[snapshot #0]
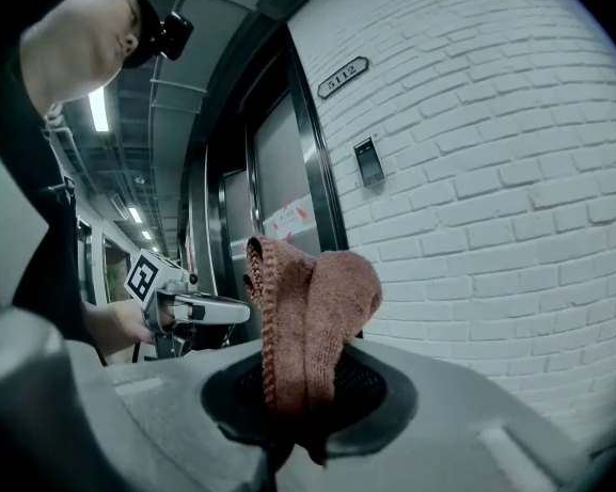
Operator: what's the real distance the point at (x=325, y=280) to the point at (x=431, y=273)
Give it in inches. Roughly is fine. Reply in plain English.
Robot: 18 inches or so.
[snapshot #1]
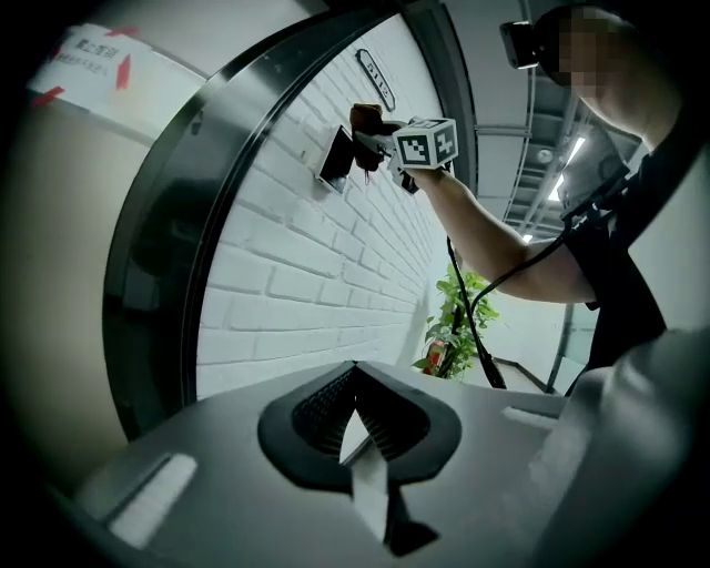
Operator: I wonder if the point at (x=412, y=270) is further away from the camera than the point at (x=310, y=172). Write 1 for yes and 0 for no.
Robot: 1
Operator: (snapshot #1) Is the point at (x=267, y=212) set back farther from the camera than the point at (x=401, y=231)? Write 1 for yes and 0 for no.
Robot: 0
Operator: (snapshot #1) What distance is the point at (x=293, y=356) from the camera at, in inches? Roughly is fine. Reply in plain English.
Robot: About 14 inches from the camera.
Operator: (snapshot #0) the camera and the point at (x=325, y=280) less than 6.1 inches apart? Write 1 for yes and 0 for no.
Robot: 1
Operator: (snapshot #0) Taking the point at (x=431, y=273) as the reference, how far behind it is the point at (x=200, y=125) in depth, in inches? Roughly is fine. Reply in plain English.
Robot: 61 inches more distance.
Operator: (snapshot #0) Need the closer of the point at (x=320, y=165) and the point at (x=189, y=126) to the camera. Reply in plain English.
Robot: Pretty sure it's the point at (x=320, y=165).
